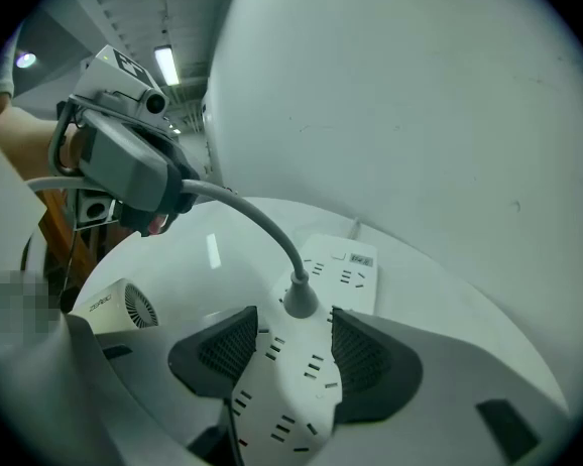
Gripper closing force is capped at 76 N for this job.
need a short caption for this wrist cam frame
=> A gripper's view of a white power strip with a cord plugged in, on a white table with another gripper device nearby.
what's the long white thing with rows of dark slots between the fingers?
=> a power strip
What's the depth to the spot at pixel x=340, y=220? Use mm.
=> 307
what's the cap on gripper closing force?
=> The closing force is capped at 76 N.
Less than 100 millimeters between the lens and the spot at pixel x=424, y=170? Write 1 for yes and 0 for no.
=> 0
The spot at pixel x=237, y=146 closer than the grey plug located at x=301, y=299? Write 1 for yes and 0 for no.
=> 0
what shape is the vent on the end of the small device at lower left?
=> The vent is round, with slats radiating out from its center.
the spot at pixel x=412, y=285 further from lens than the spot at pixel x=296, y=200
Write 1 for yes and 0 for no.
=> 0
